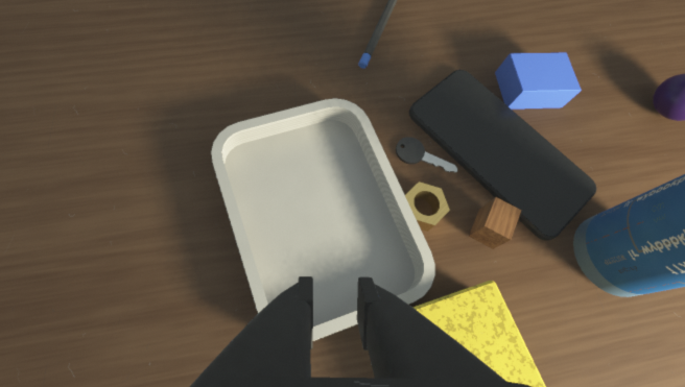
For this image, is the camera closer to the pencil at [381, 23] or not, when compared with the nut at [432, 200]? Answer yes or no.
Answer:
no
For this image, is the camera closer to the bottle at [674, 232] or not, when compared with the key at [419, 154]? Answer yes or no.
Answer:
yes
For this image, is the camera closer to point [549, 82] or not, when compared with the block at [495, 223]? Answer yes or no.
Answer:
no
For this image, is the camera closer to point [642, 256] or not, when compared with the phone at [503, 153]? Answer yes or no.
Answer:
yes
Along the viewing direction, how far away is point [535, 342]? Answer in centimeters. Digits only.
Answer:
33.5
